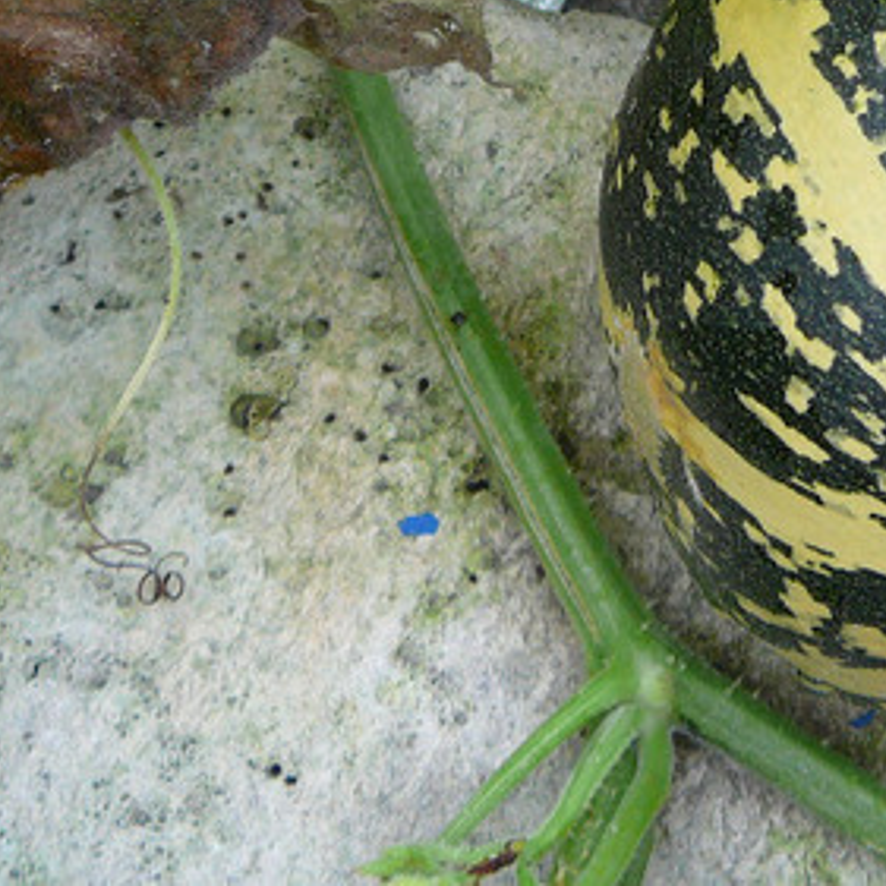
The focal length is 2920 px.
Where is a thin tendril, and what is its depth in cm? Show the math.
Pixel: (105, 543)
Endpoints: (137, 594), (143, 146)
Apparent size = sqrt((143 - 137)^2 + (594 - 146)^2) = 448 px
Real size: about 8.8 cm
Depth = focal length * real size / apparent size = 2920 * 8.8 / 448 = 57.4 cm
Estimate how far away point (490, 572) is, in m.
0.582
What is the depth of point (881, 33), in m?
0.492
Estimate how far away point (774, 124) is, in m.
0.495
